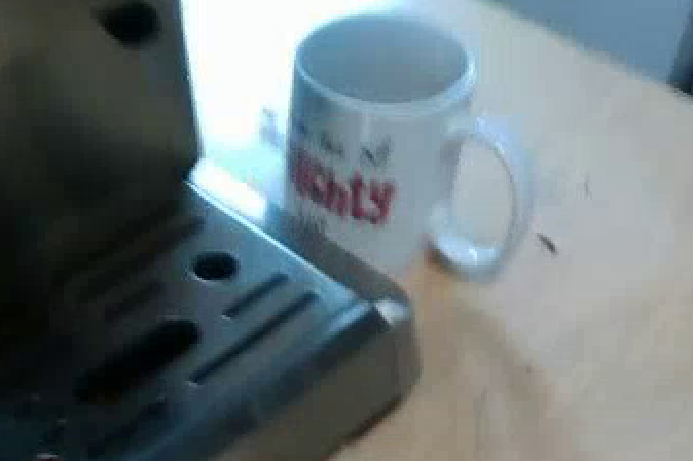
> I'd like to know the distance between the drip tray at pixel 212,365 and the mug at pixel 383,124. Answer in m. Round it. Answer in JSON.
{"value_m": 0.13}
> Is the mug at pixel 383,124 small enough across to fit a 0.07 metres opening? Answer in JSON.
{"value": false}
